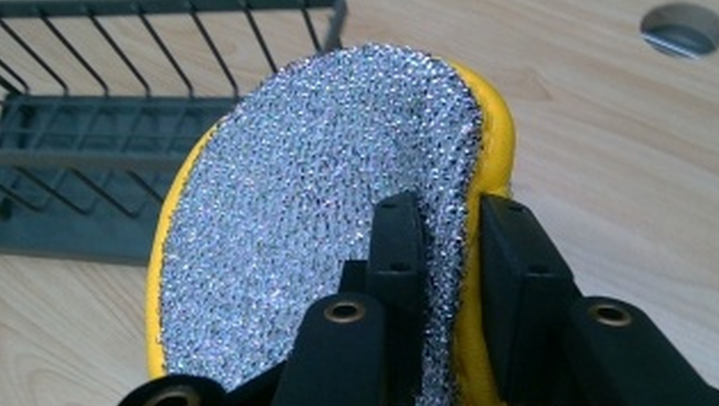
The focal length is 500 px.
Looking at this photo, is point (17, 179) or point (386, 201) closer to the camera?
point (386, 201)

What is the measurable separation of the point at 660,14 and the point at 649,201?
0.491 feet

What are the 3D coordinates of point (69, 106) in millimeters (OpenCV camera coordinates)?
(-168, -56, 308)

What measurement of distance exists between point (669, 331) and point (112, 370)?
26.6cm

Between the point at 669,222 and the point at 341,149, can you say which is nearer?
the point at 341,149

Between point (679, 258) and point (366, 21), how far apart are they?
0.250 meters

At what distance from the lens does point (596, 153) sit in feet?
0.850

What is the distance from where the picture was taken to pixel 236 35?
37.5 cm

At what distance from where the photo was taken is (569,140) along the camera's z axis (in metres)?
0.267

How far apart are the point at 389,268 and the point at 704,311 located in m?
0.202

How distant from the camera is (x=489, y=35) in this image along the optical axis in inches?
12.66

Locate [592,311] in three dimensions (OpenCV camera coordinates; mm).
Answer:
(34, 16, 68)

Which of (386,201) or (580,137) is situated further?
(580,137)

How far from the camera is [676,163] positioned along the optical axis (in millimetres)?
246

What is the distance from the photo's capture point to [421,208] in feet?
0.314

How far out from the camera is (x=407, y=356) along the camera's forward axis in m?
0.075

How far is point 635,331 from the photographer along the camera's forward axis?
0.063m

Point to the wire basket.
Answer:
[97, 117]
